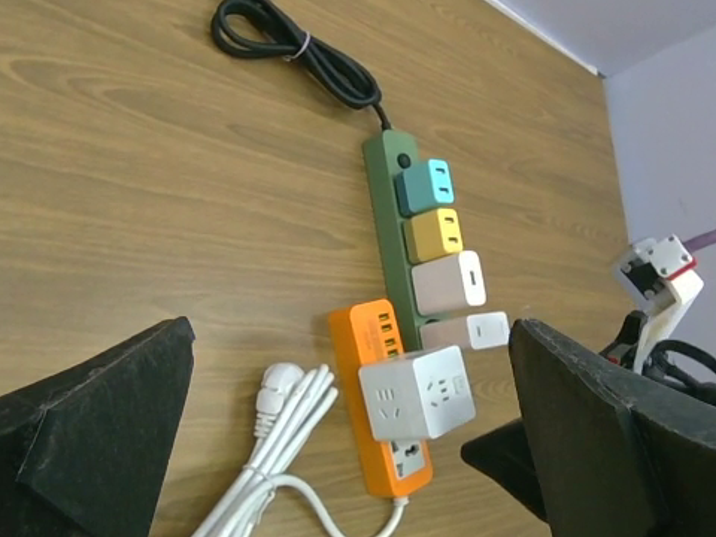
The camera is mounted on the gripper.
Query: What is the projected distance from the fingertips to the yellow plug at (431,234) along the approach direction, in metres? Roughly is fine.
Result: Still 0.25 m.
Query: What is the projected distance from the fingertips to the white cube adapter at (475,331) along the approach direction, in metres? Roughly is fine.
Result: Still 0.18 m.
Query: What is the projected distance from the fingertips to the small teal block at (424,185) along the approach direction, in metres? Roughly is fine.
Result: Still 0.29 m.
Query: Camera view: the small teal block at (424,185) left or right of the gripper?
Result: Looks like right.
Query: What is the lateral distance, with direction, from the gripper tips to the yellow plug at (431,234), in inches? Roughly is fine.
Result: Estimate: 2 in right.
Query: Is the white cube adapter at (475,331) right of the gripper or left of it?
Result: From what I can see, right.
